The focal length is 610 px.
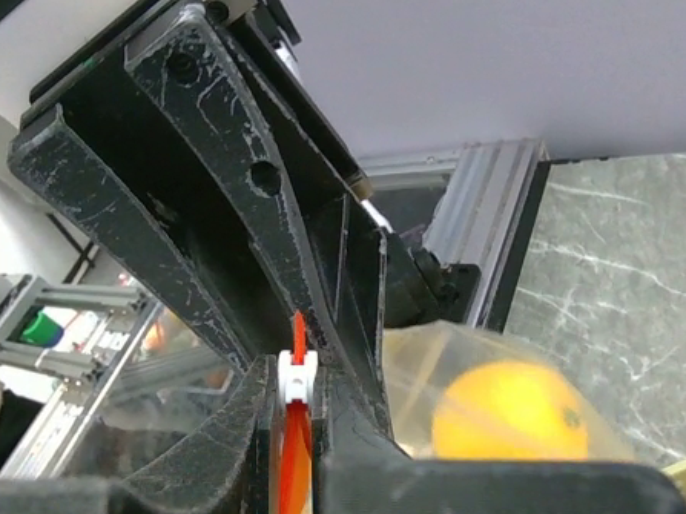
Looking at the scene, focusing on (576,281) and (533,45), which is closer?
(576,281)

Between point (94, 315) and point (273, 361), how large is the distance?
85.4 centimetres

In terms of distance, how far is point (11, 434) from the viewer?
104.8 cm

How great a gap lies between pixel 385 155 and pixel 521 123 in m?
0.195

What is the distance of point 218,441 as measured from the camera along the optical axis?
0.094m

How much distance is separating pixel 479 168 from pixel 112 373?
1.803 ft

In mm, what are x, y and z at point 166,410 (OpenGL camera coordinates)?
(-224, -195, -749)

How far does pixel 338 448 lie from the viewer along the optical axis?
0.291ft

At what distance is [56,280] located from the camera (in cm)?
256.2

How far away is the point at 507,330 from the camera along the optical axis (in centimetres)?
56.7

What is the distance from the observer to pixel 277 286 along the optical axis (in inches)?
7.02

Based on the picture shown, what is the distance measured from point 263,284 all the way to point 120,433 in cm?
67.4

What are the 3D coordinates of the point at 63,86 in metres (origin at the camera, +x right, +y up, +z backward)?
(-0.070, 0.043, -0.152)

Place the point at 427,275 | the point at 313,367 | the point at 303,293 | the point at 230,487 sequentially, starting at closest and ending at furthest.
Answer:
the point at 230,487, the point at 313,367, the point at 303,293, the point at 427,275

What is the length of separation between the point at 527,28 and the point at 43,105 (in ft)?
1.840

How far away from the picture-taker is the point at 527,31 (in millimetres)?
616

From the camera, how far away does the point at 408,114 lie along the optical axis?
2.495ft

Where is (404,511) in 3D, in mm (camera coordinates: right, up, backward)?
(3, -14, -31)

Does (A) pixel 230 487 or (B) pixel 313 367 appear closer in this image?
(A) pixel 230 487

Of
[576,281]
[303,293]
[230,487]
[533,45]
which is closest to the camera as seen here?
[230,487]

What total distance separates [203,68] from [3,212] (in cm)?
263.6

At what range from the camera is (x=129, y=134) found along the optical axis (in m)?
0.159

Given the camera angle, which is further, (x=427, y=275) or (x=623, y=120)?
(x=623, y=120)
